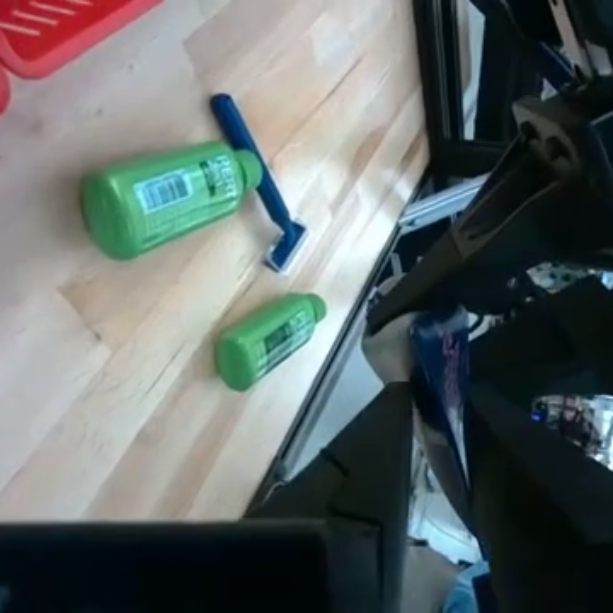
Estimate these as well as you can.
What's the actual width across the smaller?
About 3.7 centimeters.
Order the larger and the smaller by distance to the camera: which is closest?
The larger.
